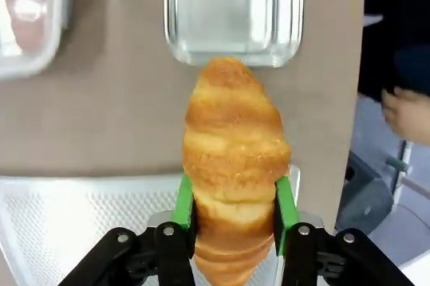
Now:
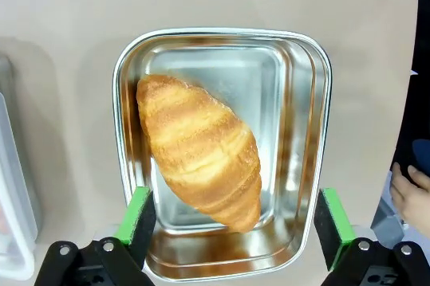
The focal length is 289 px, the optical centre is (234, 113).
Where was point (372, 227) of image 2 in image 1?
[361, 189]
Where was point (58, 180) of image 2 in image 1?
[93, 2]
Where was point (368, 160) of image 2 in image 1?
[342, 11]
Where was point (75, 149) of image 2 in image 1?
out of view
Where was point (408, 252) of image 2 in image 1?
on the gripper
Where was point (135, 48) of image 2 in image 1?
out of view
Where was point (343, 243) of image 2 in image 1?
on the gripper
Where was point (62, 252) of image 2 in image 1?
on the gripper
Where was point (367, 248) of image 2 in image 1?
on the gripper
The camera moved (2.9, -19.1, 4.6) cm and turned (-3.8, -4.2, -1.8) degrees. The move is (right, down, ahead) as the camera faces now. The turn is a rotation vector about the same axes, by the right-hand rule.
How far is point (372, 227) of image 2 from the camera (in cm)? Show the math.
In image 1: (361, 189)
Lens distortion: too large to triangulate
Depth ≈ 96.8 cm
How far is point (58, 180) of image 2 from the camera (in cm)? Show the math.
In image 1: (93, 2)
Lens distortion: too large to triangulate
Depth ≈ 21.0 cm
